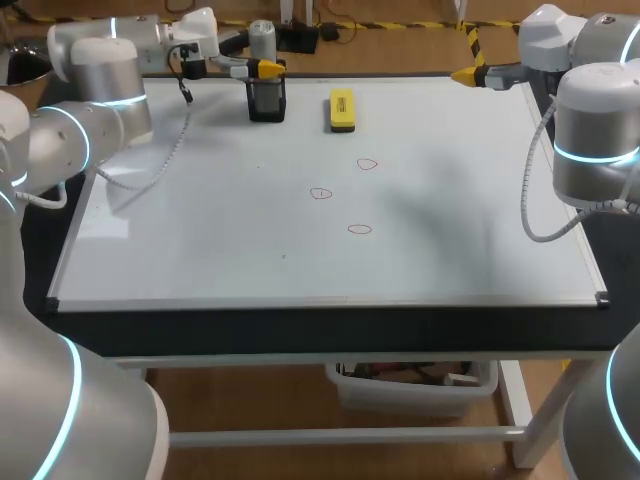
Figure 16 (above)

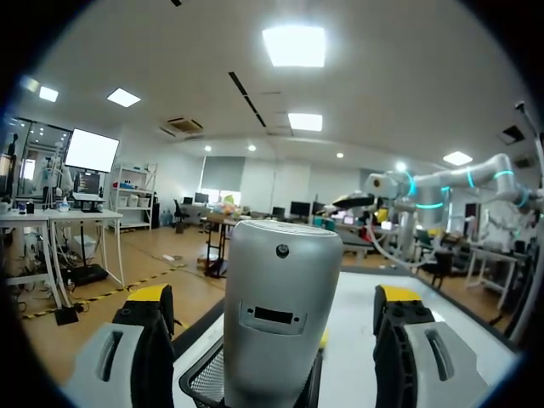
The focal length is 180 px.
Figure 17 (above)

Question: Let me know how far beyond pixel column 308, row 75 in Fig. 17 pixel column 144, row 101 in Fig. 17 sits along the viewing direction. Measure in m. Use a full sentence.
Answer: Along the viewing axis, pixel column 144, row 101 in Fig. 17 lies beyond pixel column 308, row 75 in Fig. 17 by 0.38 metres.

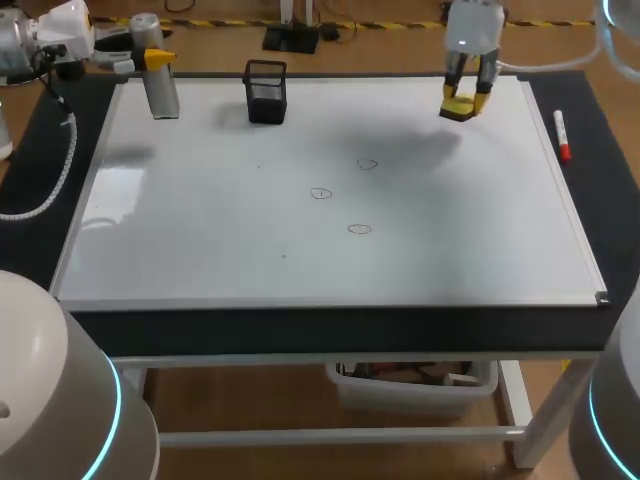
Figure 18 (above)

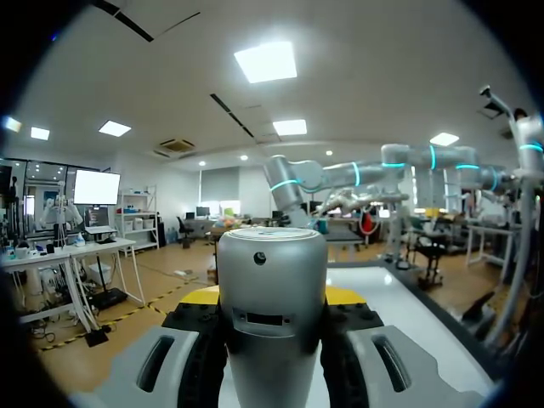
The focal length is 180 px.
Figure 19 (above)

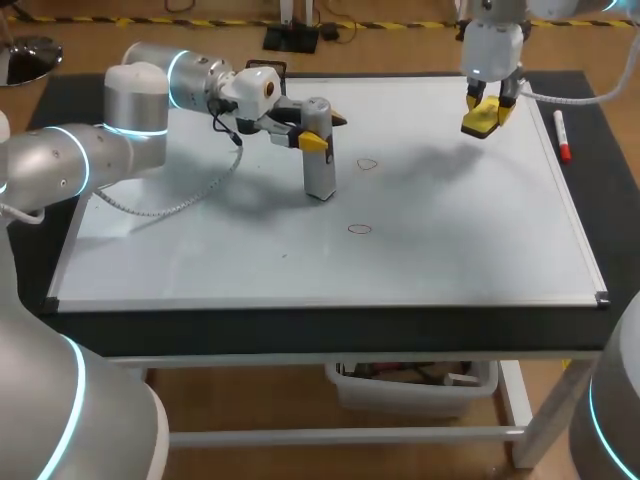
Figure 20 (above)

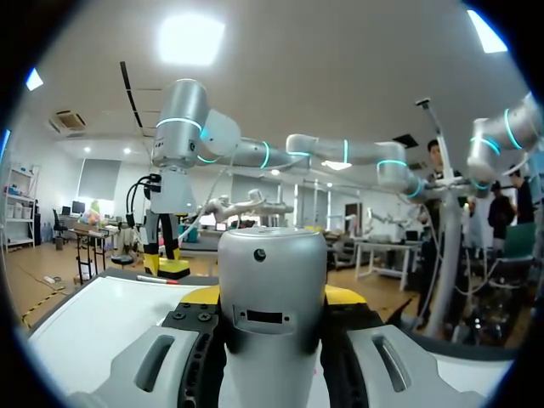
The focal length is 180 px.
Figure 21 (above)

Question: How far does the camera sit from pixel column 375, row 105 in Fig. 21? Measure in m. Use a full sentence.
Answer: The range from the camera to pixel column 375, row 105 in Fig. 21 is 1.91 metres.

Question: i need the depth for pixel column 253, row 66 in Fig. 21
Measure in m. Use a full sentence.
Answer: Along the camera's viewing axis, pixel column 253, row 66 in Fig. 21 is 1.52 metres out.

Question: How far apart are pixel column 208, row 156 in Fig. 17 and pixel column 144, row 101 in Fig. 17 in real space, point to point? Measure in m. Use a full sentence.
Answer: As the crow flies, pixel column 208, row 156 in Fig. 17 to pixel column 144, row 101 in Fig. 17 is 3.28 metres.

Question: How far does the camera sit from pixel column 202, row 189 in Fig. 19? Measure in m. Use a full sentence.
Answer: Pixel column 202, row 189 in Fig. 19 appears at a camera distance of 5.62 metres.

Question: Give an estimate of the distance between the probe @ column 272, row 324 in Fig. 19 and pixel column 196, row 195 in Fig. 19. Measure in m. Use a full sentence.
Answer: The 3D distance between the probe @ column 272, row 324 in Fig. 19 and pixel column 196, row 195 in Fig. 19 comes to 6.62 metres.

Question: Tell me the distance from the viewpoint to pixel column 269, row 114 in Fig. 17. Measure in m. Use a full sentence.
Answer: Looking through the camera, pixel column 269, row 114 in Fig. 17 is about 2.93 metres away.

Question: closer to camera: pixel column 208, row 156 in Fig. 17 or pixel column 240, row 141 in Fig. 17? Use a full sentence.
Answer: Checking pixel column 208, row 156 in Fig. 17 against pixel column 240, row 141 in Fig. 17, the one with less depth is pixel column 240, row 141 in Fig. 17.

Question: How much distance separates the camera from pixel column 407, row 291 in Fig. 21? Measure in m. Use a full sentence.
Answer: Relative to the camera, pixel column 407, row 291 in Fig. 21 sits at a depth of 2.08 metres.

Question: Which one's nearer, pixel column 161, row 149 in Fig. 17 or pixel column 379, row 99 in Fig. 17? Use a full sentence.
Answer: Of pixel column 379, row 99 in Fig. 17 and pixel column 161, row 149 in Fig. 17, the one nearer the lens is pixel column 379, row 99 in Fig. 17.

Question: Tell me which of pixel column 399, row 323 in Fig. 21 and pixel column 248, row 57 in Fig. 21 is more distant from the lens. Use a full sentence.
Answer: Measured from the camera, the farther of pixel column 399, row 323 in Fig. 21 and pixel column 248, row 57 in Fig. 21 is pixel column 248, row 57 in Fig. 21.

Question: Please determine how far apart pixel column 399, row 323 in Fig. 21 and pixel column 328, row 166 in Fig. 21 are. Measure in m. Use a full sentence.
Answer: distance from pixel column 399, row 323 in Fig. 21 to pixel column 328, row 166 in Fig. 21 is roughly 4.25 metres

